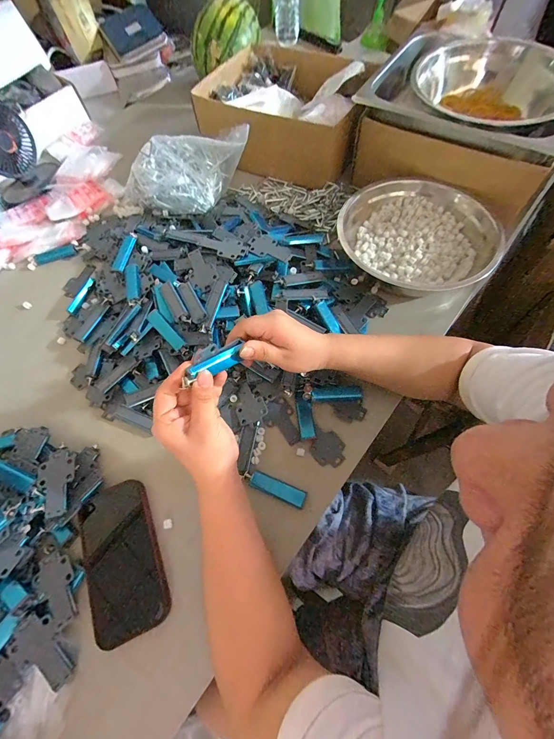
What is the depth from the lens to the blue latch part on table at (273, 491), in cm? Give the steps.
Opposite edges: (245, 475), (305, 502)
True span across the view: about 8.5 cm
Apparent span = sqrt((305 - 245)^2 + (502 - 475)^2) = 66 px
Focal length: about 300 px
Distance = focal length * true span / apparent span = 300 * 8.5 / 66 = 38.6 cm
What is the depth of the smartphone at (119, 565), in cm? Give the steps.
Opposite edges: (110, 487), (135, 638)
True span across the view: about 18.6 cm
Apparent span = sqrt((135 - 110)^2 + (638 - 487)^2) = 153 px
Distance = focal length * true span / apparent span = 300 * 18.6 / 153 = 36.5 cm
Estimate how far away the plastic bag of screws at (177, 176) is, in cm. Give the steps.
Opposite edges: (122, 211), (248, 126)
True span across the view: about 30.6 cm
Apparent span = sqrt((248 - 122)^2 + (211 - 126)^2) = 152 px
Distance = focal length * true span / apparent span = 300 * 30.6 / 152 = 60.4 cm
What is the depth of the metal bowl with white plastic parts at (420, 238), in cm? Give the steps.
Opposite edges: (337, 237), (504, 237)
True span across the view: about 28.4 cm
Apparent span = 504 - 337 = 167 px
Distance = focal length * true span / apparent span = 300 * 28.4 / 167 = 51.0 cm
